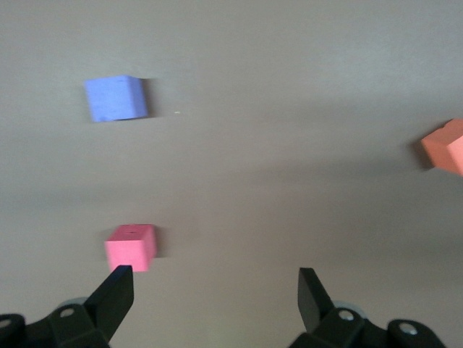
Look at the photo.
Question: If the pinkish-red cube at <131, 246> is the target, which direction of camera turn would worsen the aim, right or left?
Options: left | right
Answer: right

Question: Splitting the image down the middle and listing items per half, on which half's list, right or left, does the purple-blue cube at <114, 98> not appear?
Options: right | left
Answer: right

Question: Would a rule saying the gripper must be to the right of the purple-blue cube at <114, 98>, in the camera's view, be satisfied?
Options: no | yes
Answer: yes

